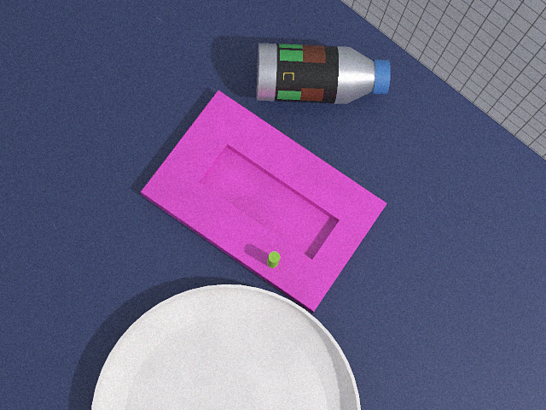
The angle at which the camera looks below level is 75°.
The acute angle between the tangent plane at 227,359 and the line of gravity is 90°.
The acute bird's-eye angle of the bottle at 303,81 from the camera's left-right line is 1°.
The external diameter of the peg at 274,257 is 0.4 inches.
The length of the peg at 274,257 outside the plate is 0.9 inches.
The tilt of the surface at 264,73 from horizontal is 25°.
